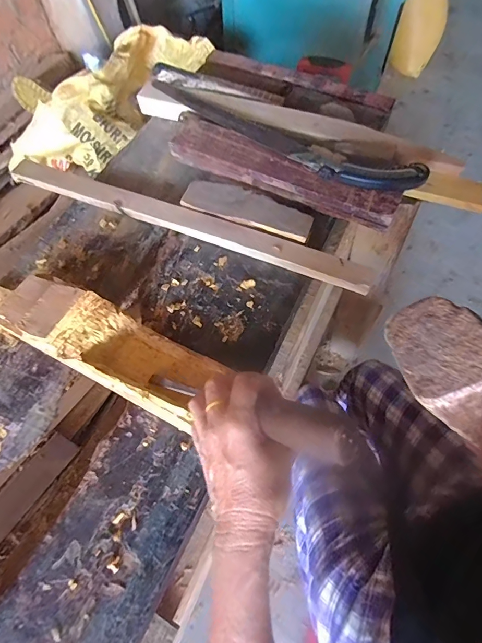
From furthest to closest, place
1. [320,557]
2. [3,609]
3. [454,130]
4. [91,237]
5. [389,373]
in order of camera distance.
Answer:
1. [454,130]
2. [389,373]
3. [91,237]
4. [320,557]
5. [3,609]

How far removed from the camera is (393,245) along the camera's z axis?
74.9cm

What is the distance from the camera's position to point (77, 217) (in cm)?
60.1

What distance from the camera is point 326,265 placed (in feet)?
1.71

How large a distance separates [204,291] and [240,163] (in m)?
0.21

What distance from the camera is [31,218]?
1187 millimetres

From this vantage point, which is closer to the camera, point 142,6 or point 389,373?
point 389,373

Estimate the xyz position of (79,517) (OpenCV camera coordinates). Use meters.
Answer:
(-0.170, 0.204, 0.407)

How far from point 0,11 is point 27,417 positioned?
5.022 feet

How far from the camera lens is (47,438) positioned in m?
0.86

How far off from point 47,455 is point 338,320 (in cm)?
79.2

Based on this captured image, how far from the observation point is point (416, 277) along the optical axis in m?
1.34

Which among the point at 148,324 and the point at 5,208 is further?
the point at 5,208

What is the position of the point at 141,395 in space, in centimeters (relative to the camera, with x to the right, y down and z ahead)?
(-10.9, 8.1, 42.5)

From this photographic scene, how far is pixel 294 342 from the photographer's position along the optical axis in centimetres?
56.7

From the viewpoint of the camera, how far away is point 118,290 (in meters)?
0.56

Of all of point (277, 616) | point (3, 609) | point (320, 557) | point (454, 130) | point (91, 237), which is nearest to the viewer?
point (3, 609)

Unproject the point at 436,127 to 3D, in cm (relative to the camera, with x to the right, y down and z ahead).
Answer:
(93.3, -92.6, 179.0)

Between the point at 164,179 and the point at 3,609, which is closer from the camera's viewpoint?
the point at 3,609

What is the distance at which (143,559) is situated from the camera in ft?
1.27

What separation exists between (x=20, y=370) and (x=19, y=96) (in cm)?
123.9

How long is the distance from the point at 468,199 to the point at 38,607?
0.74m

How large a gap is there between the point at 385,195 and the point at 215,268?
0.869 ft
